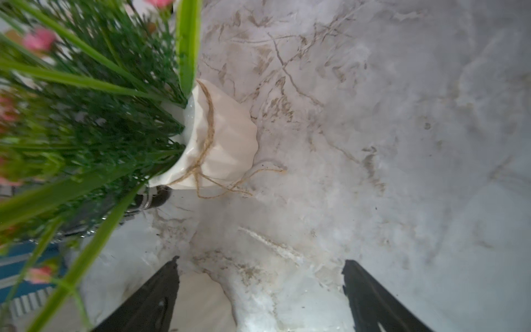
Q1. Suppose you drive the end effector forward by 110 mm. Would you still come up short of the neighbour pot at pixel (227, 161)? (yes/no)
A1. no

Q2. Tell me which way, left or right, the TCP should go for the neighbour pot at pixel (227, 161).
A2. left

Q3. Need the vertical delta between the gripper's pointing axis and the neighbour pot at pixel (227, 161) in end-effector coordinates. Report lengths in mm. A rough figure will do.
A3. 22 mm up

